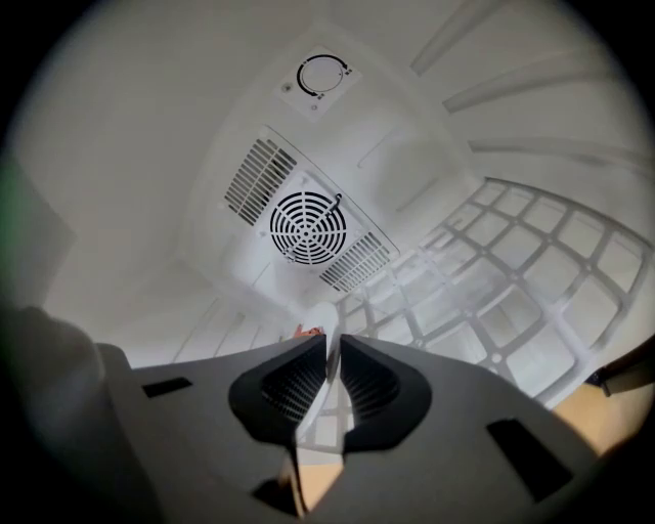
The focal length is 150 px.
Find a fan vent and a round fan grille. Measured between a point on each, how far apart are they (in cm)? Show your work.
Fan vent: pixel (267, 164), depth ≈ 12.7 cm
Round fan grille: pixel (308, 233), depth ≈ 15.1 cm
Difference in the image plane ≈ 7.5 cm
Depth difference = 15.1 − 12.7 = 2.4 cm
Straight-line distance = √(difference in the image plane² + depth difference²) = √(7.5² + 2.4²) = 7.9 cm
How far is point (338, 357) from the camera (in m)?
0.105
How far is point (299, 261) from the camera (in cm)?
17.4
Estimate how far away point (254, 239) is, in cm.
16.8
